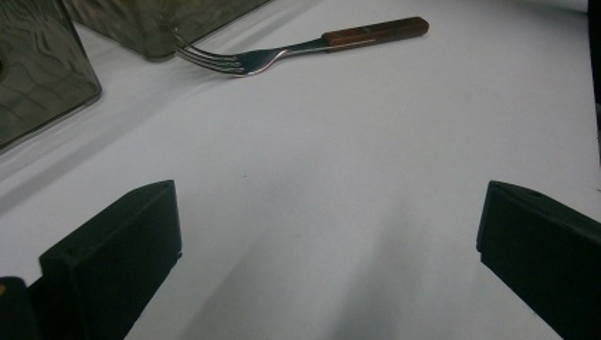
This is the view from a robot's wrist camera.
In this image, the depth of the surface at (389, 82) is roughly 21.5 cm.
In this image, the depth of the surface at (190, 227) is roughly 13.1 cm.
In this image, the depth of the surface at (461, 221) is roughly 15.0 cm.
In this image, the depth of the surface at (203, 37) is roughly 21.9 cm.
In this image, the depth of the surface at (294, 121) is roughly 18.0 cm.
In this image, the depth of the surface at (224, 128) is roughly 16.9 cm.
